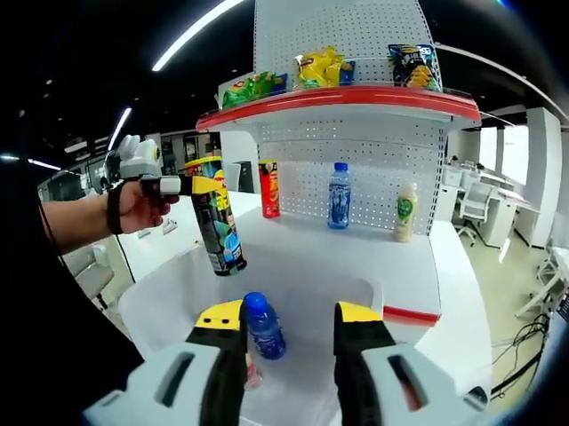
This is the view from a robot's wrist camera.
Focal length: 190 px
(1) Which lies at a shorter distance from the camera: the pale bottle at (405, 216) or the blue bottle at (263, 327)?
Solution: blue bottle
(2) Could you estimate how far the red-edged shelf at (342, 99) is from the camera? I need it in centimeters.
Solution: 26.3
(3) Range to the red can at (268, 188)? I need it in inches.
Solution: 25.8
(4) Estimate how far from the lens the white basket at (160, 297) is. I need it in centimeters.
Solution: 29.8
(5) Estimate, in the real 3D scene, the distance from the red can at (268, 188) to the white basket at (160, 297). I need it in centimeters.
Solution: 49.1
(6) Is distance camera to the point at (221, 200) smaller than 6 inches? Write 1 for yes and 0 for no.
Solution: 0
